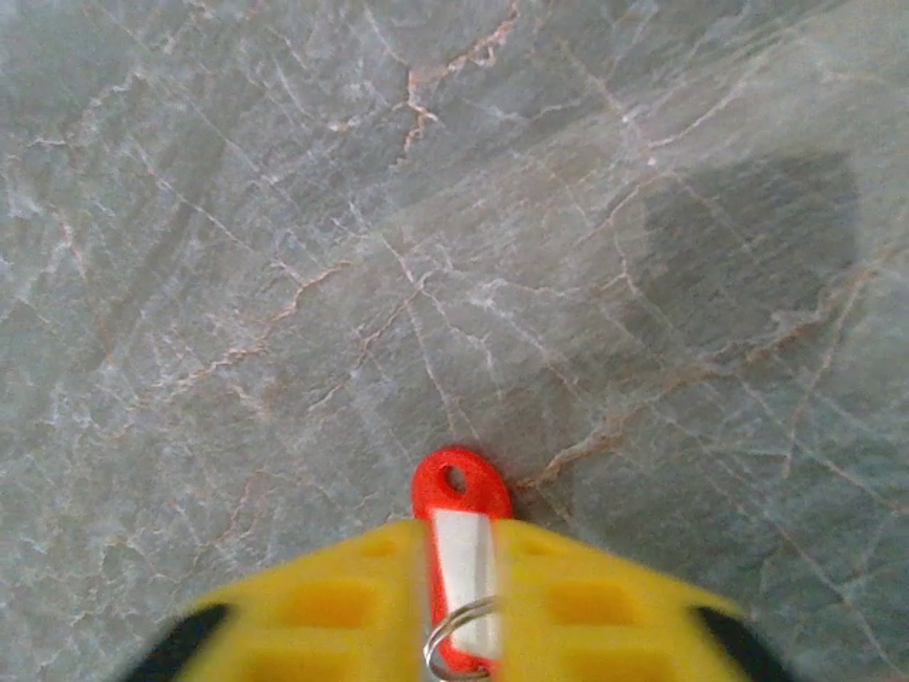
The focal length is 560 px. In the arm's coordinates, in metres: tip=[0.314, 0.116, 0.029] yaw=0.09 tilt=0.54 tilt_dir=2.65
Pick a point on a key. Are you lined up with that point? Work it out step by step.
Key: at (458, 495)
Where the gripper would land: (483, 522)
Error right in the image: about -0.007 m
Error up in the image: about 0.003 m
Image right, in the arm's axes = (cos(yaw), sin(yaw)) = (cos(0.09), sin(0.09)) = (0.996, 0.090)
Image up, in the arm's axes = (-sin(yaw), cos(yaw)) = (-0.090, 0.996)
Move = error right * image right + error up * image up = -0.007 * (0.996, 0.090) + 0.003 * (-0.090, 0.996) = (-0.007, 0.002) m
Goal = tip + move = (0.314, 0.116) + (-0.007, 0.002) = (0.307, 0.118) m
Length of the move = sqrt((-0.007)^2 + 0.002^2) = 0.007 m
Lined up (within 0.02 m)? 0.007 < 0.02, so yes
